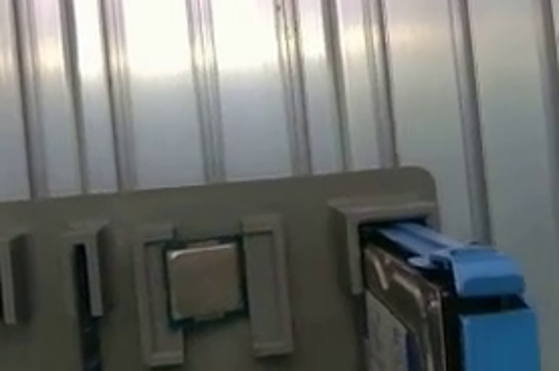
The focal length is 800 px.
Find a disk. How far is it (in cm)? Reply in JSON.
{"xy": [412, 333], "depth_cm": 24.2}
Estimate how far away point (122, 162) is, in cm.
36.7
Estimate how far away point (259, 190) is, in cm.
35.8
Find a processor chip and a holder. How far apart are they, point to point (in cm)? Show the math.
Processor chip: pixel (208, 283), depth ≈ 34.7 cm
Holder: pixel (307, 212), depth ≈ 35.8 cm
Offset in the image plane ≈ 5.2 cm
Depth offset = 35.8 - 34.7 = 1.1 cm
Distance = √(offset in the image plane² + depth offset²) = √(5.2² + 1.1²) = 5.3 cm
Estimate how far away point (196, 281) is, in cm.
34.6
